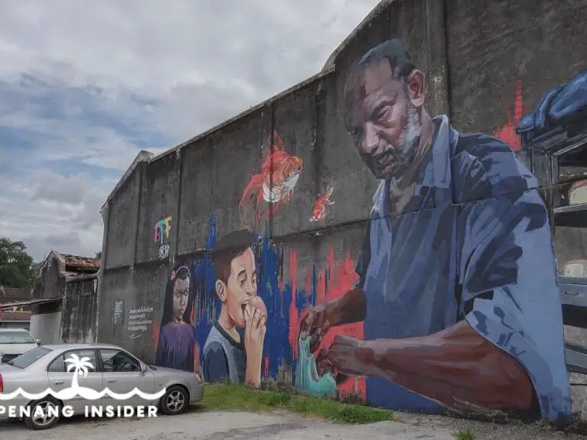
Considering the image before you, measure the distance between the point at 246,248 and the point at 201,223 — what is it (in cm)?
254

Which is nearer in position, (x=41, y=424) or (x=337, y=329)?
(x=41, y=424)

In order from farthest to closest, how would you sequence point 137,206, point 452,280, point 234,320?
point 137,206
point 234,320
point 452,280

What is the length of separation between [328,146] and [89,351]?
6.44 m

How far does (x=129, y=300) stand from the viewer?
60.5 feet

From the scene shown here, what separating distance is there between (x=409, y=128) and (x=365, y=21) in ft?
9.27

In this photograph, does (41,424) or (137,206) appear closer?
(41,424)

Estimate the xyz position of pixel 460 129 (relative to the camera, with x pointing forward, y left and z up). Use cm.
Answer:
(923, -292, 159)

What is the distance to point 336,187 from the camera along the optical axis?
11.5 meters

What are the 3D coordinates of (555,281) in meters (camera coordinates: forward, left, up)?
(7.60, -3.78, -0.89)

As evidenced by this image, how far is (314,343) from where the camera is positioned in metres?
11.3

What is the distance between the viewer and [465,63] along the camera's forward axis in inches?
368

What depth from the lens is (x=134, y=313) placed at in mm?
18018

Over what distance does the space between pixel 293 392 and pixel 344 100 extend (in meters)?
6.55

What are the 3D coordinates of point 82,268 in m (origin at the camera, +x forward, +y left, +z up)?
(25.04, 9.92, -2.29)

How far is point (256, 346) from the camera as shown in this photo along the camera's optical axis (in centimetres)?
1296

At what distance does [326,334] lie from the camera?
435 inches

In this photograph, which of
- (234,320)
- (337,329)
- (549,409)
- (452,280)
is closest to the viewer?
(549,409)

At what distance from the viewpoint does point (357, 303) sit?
10.5m

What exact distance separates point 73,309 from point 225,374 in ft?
35.6

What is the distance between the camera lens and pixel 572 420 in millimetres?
7213

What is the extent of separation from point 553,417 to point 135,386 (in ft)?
22.2
